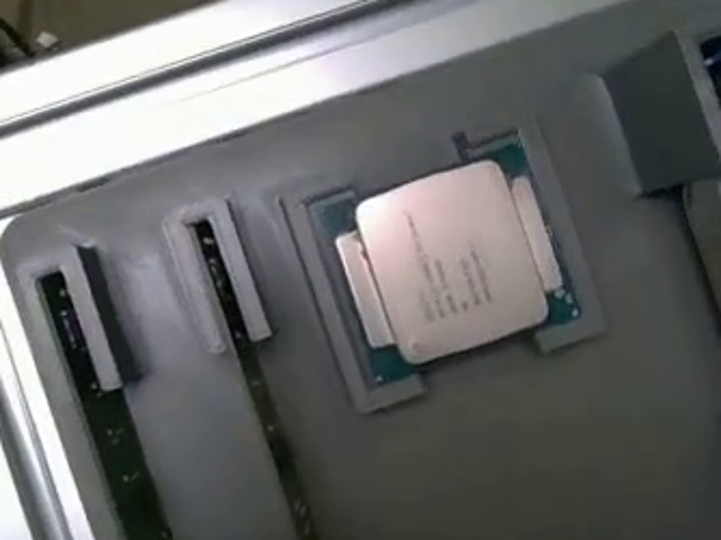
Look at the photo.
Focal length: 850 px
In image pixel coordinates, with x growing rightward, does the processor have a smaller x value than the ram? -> No
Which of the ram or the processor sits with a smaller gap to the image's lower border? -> The ram
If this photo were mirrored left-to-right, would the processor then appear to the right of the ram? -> No
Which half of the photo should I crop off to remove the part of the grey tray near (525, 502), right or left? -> Right
